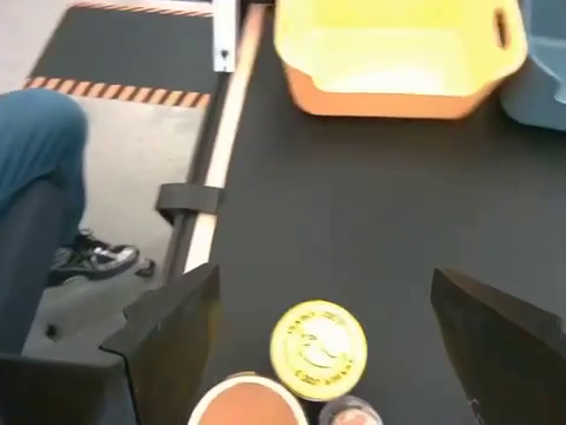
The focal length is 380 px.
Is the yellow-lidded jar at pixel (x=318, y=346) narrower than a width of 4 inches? Yes.
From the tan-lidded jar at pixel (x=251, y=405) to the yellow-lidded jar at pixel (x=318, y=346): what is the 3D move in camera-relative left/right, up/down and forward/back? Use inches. 1.3 inches right, 1.1 inches up, 0.3 inches forward.
